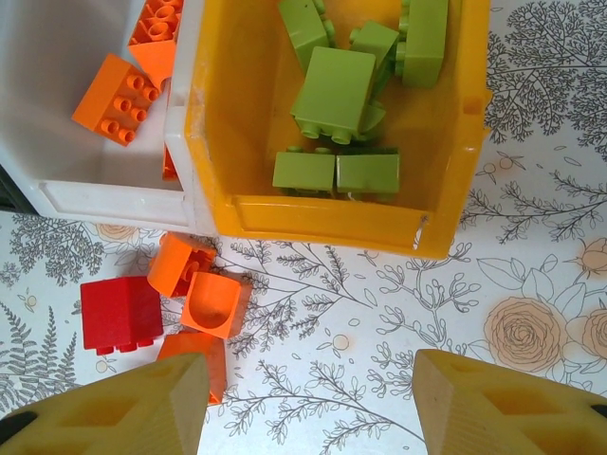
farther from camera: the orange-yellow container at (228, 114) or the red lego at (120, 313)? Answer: red lego
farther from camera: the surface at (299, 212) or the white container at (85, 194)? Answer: white container at (85, 194)
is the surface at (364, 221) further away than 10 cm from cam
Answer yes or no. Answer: Yes
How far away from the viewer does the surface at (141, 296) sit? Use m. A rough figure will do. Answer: 0.22
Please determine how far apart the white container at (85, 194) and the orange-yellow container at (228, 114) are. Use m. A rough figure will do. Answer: 0.10
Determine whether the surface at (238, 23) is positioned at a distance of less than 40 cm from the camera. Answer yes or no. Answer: Yes
